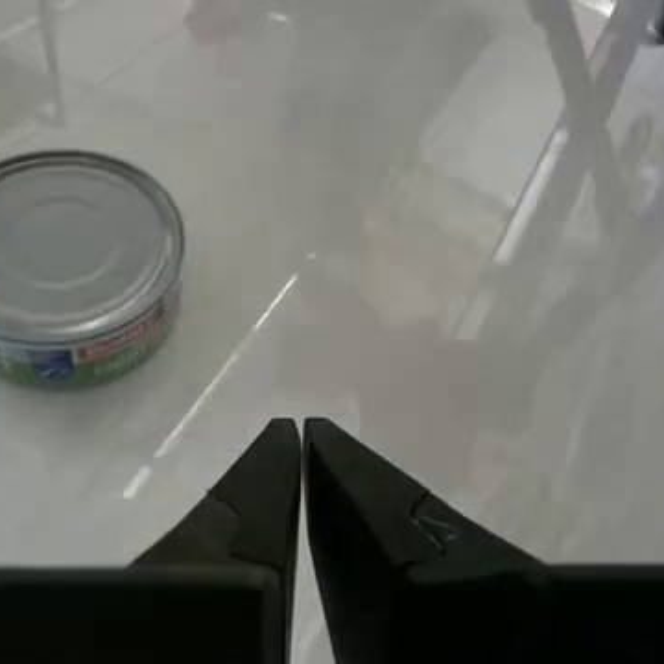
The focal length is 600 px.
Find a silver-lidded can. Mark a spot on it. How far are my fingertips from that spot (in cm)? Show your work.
Where the fingertips would meet: at (302, 442), depth: about 11.0 cm
Silver-lidded can: at (54, 240), depth: about 19.8 cm
Ahead = object depth - fingertip depth = 19.8 - 11.0 = 8.8 cm
Right of the fingertips: about -7.4 cm
Down from the fingertips: about -5.1 cm
Distance = sqrt(ahead^2 + right^2 + down^2) = sqrt(8.8^2 + (-7.4)^2 + (-5.1)^2) = 12.6 cm
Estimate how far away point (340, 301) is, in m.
0.244
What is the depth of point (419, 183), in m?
0.288
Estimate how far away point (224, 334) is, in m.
0.228
